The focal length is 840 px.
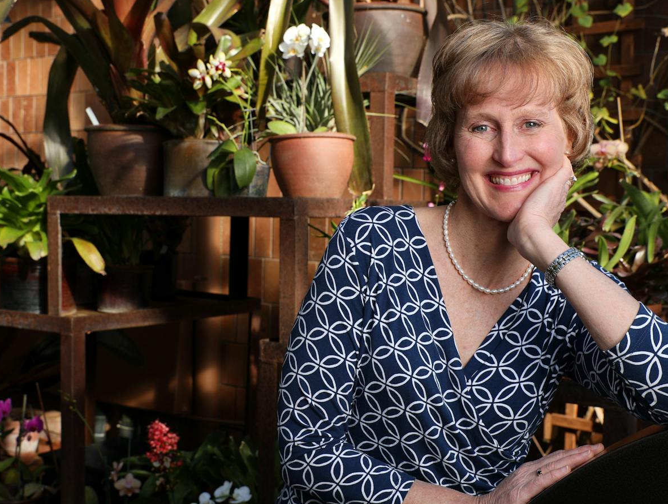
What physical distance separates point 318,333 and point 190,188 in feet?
2.99

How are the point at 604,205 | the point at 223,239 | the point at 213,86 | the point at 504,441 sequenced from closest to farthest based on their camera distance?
the point at 504,441 < the point at 213,86 < the point at 604,205 < the point at 223,239

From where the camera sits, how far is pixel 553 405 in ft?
9.03

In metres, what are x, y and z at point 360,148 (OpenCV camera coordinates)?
(0.07, -0.26, 2.08)

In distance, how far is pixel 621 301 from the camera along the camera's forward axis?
3.93ft

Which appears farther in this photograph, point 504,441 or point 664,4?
point 664,4

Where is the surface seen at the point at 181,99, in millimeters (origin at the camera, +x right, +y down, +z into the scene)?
(-389, -388, 2126)

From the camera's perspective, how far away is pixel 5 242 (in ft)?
7.29

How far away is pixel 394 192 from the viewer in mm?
3146

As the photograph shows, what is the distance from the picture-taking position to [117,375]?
12.1 feet

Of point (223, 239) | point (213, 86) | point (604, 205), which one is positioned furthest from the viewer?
point (223, 239)

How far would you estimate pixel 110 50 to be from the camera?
7.22ft

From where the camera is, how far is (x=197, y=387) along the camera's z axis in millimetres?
3539

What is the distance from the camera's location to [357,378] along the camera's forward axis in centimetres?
135

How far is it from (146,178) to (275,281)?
1.18m

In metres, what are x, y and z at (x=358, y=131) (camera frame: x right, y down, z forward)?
(0.06, -0.29, 2.04)

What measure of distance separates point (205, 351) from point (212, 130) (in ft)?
4.98

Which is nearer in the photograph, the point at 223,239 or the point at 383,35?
the point at 383,35

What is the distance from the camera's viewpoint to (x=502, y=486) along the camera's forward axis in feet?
3.83

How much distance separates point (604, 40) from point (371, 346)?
1851 millimetres

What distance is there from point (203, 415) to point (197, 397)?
8cm

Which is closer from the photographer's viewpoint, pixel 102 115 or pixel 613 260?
pixel 613 260

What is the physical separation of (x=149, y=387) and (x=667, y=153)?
2.23m
